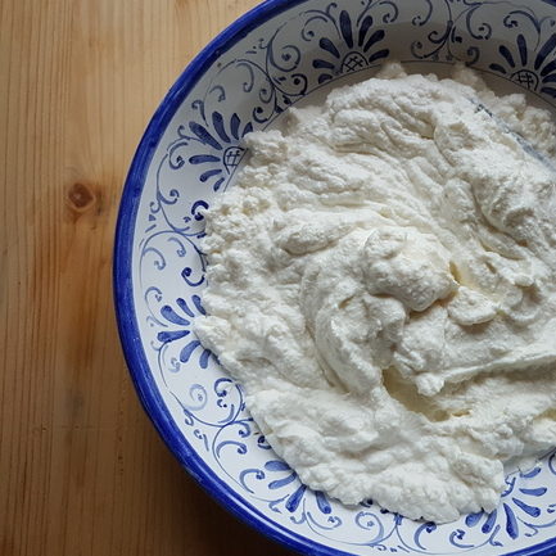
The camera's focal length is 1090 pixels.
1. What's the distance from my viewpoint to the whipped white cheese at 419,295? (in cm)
Approximately 41.0 cm.
